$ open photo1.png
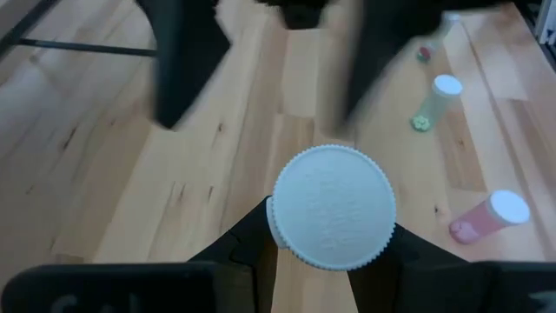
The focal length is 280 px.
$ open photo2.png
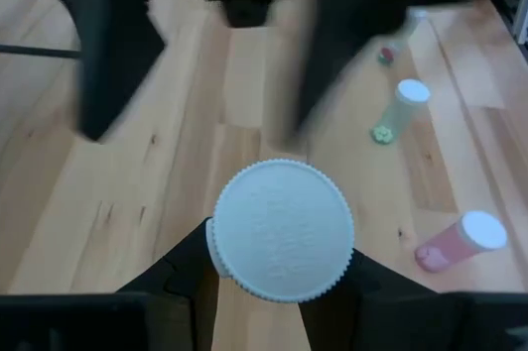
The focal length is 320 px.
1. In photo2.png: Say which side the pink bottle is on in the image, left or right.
right
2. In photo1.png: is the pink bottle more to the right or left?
right
